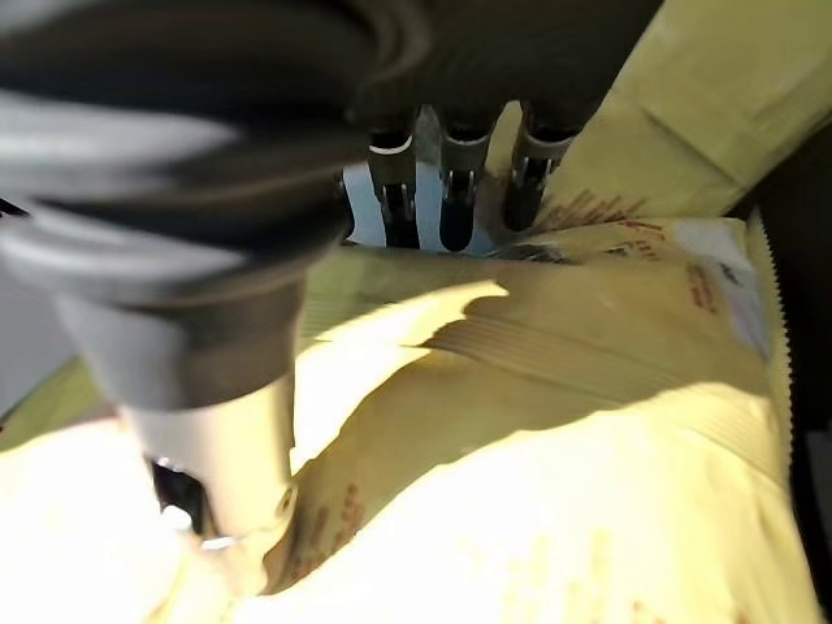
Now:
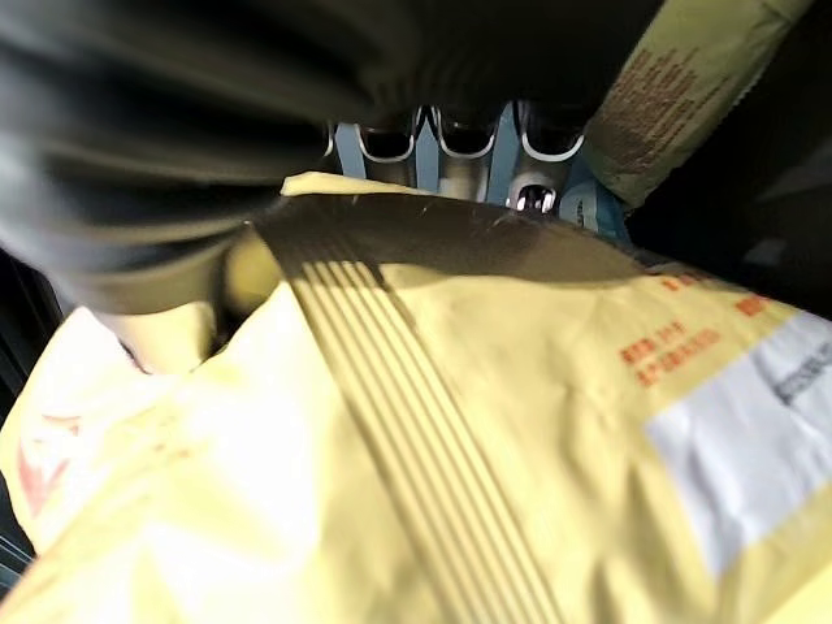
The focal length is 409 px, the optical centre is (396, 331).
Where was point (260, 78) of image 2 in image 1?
on the gripper
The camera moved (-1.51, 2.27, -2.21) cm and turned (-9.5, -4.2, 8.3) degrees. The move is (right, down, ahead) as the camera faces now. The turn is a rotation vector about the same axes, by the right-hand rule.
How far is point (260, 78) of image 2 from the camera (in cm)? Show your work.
In image 1: it moves with the camera, so can't triangulate
Depth by eye ≈ 4.6 cm
